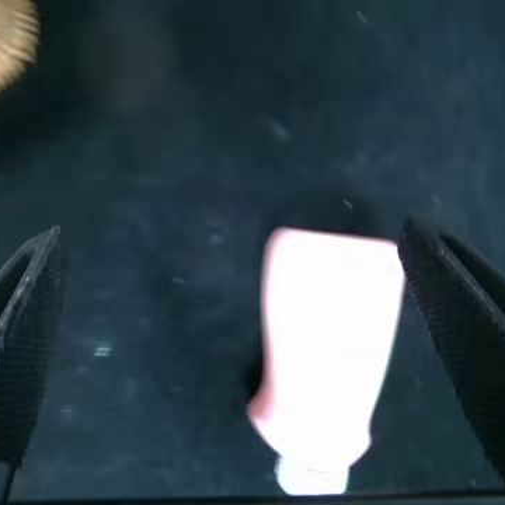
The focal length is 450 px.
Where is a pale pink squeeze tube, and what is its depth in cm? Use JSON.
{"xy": [333, 274], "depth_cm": 16.9}
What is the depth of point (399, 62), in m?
0.190
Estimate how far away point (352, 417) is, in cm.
17.7
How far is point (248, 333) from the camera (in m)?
0.192
